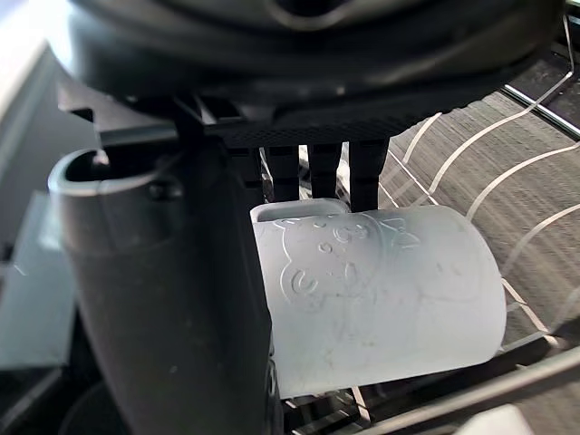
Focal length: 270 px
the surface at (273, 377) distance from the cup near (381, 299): 0.041 m.
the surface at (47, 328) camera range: 0.157 m.
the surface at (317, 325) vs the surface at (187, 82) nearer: The surface at (187, 82).
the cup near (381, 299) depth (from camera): 0.089 m.
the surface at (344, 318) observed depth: 0.086 m.
